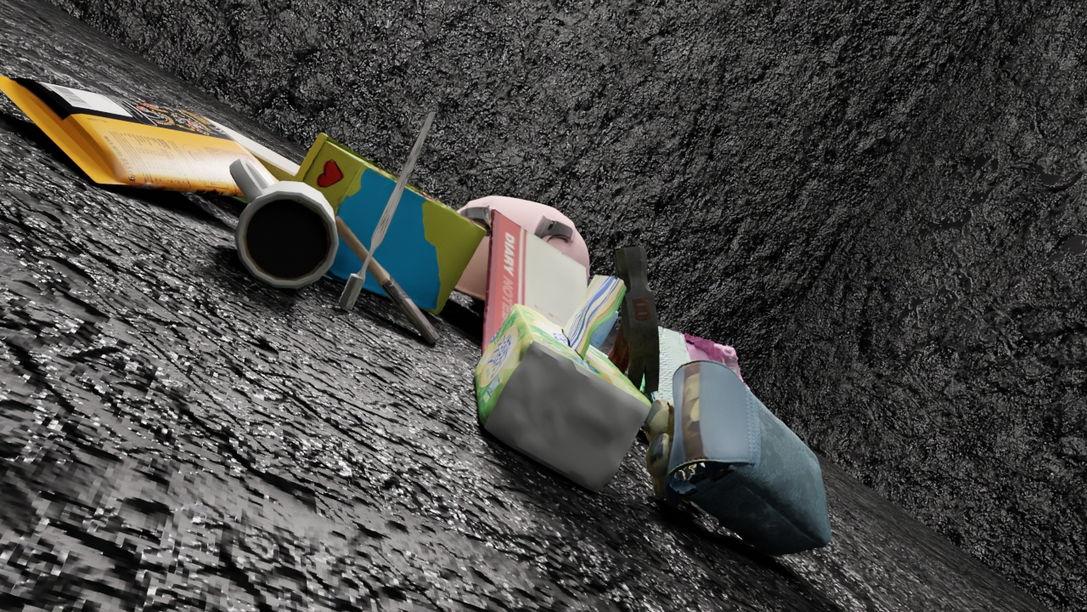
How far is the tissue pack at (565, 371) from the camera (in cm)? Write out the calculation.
Edges: (596, 275), (596, 491)
Real size: about 17.4 cm
Apparent size = 491 - 275 = 216 px
Focal length: about 780 px
Distance = focal length * real size / apparent size = 780 * 17.4 / 216 = 62.8 cm
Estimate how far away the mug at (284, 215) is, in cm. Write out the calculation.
Edges: (235, 160), (318, 279)
Real size: about 11.6 cm
Apparent size = sqrt((318 - 235)^2 + (279 - 160)^2) = 145 px
Distance = focal length * real size / apparent size = 780 * 11.6 / 145 = 62.4 cm
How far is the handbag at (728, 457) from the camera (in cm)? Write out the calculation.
Edges: (650, 442), (830, 539)
Real size: about 17.8 cm
Apparent size = sqrt((830 - 650)^2 + (539 - 442)^2) = 204 px
Distance = focal length * real size / apparent size = 780 * 17.8 / 204 = 68.1 cm
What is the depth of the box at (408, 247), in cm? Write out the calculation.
Edges: (295, 175), (463, 272)
Real size: about 20.3 cm
Apparent size = sqrt((463 - 295)^2 + (272 - 175)^2) = 194 px
Distance = focal length * real size / apparent size = 780 * 20.3 / 194 = 81.6 cm
